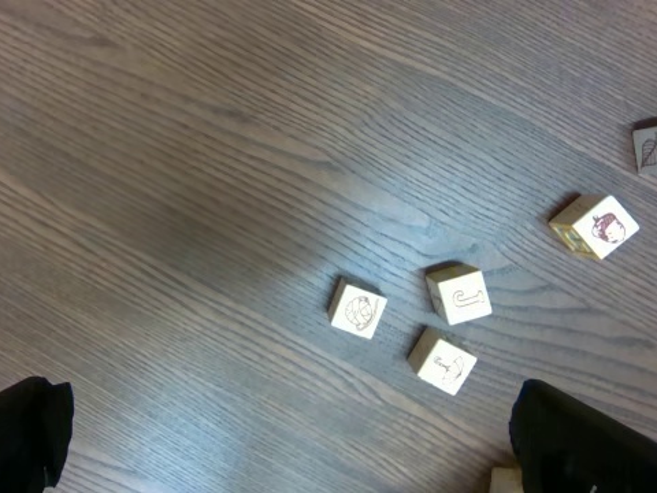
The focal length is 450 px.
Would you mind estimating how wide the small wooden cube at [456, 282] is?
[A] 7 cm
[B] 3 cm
B

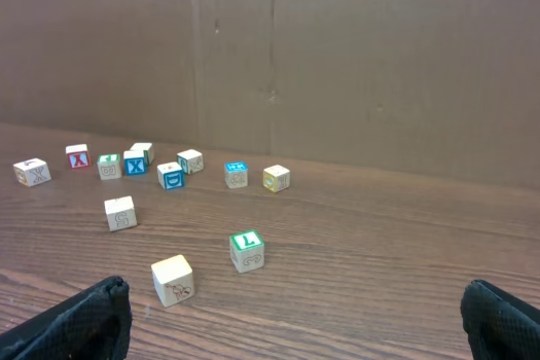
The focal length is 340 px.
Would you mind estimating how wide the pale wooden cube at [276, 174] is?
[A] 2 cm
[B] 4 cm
B

